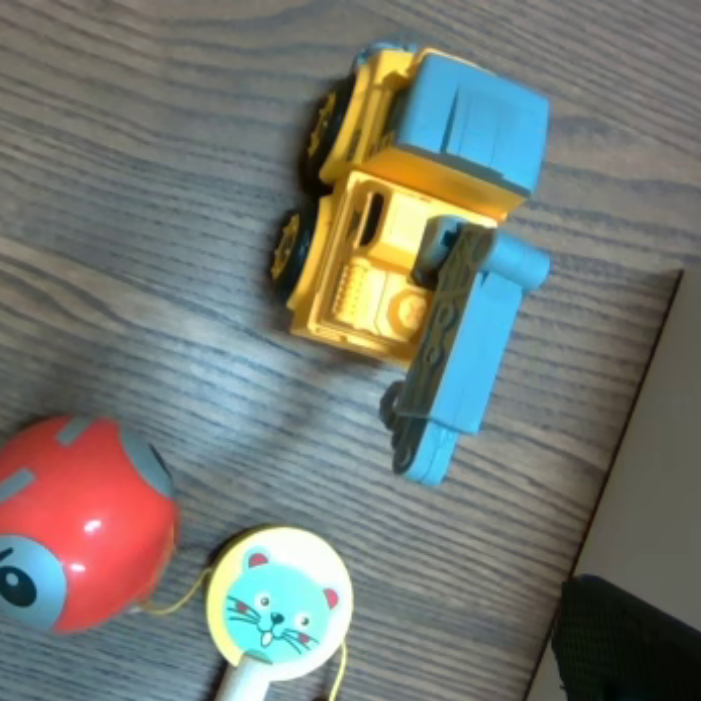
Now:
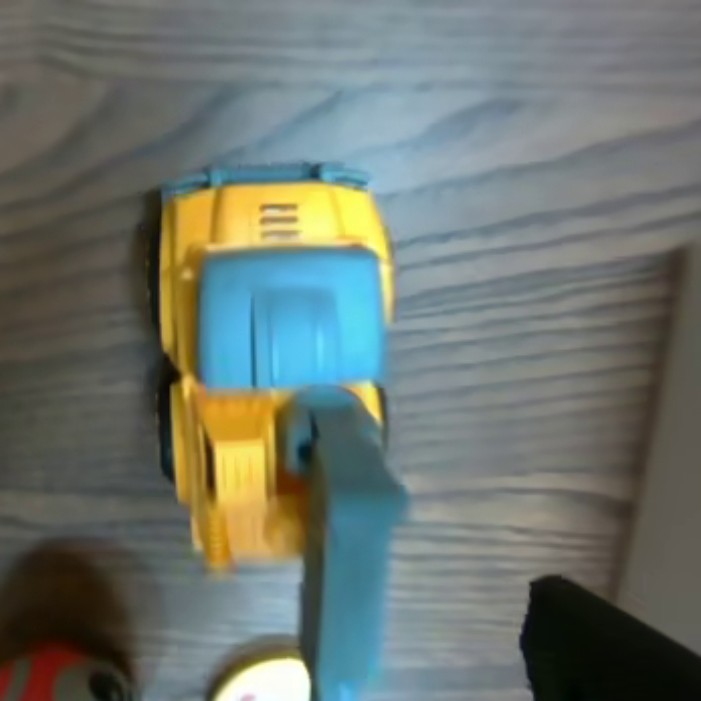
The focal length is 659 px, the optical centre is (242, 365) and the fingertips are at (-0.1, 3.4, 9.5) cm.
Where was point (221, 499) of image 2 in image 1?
[379, 245]
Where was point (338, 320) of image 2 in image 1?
[517, 130]
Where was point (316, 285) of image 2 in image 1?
[508, 101]
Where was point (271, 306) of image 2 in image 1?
[471, 101]
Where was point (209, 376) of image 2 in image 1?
[406, 134]
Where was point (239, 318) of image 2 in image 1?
[445, 98]
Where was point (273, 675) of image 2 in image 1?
[291, 540]
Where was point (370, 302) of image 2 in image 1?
[541, 132]
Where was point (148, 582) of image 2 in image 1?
[199, 414]
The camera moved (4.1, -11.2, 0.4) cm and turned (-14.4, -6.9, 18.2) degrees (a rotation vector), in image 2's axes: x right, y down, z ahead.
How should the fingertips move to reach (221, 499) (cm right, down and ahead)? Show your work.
In image 1: (379, 245)
Lens distortion: small
Corrected for the turn = (379, 245) rotated by (14.4, 6.9, -18.2) degrees = (401, 1)
Shift in y = 1 − 499 = -498 px
Pixels from centre = 1 − 365 = -364 px
Depth = (focal length × move down − pixels from centre × move ahead) ÷ shift = (659 × (-11.2) − (-364) × 0.4) ÷ (-498) = (-7380.8 − (-145.6)) ÷ (-498) = -7235.2 ÷ (-498) = 14.5 cm
Right of the camera = (x − centre x) × depth ÷ focal length = (221 − 242) × 14.5 ÷ 659 = -0.5 cm
Down from the camera = (y − centre y) × depth ÷ focal length = (499 − 365) × 14.5 ÷ 659 = 2.9 cm
Offset = (right, down, depth) − fingertips = (-0.5, 2.9, 14.5) − (-0.1, 3.4, 9.5) = (-0.4, -0.5, 5.0) cm
Between the fingers? no
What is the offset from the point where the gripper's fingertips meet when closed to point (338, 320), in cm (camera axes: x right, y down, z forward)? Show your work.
In image 1: (517, 130)
Lens distortion: small
Corrected for the turn = (517, 130) rotated by (14.4, 6.9, -18.2) degrees = (529, -211)
Shift in y = -211 − 320 = -531 px
Pixels from centre = -211 − 365 = -576 px
Depth = (focal length × move down − pixels from centre × move ahead) ÷ shift = (659 × (-11.2) − (-576) × 0.4) ÷ (-531) = (-7380.8 − (-230.4)) ÷ (-531) = -7150.4 ÷ (-531) = 13.5 cm
Right of the camera = (x − centre x) × depth ÷ focal length = (338 − 242) × 13.5 ÷ 659 = 2.0 cm
Down from the camera = (y − centre y) × depth ÷ focal length = (320 − 365) × 13.5 ÷ 659 = -0.9 cm
Offset = (right, down, depth) − fingertips = (2.0, -0.9, 13.5) − (-0.1, 3.4, 9.5) = (2.1, -4.3, 4.0) cm
Between the fingers? no
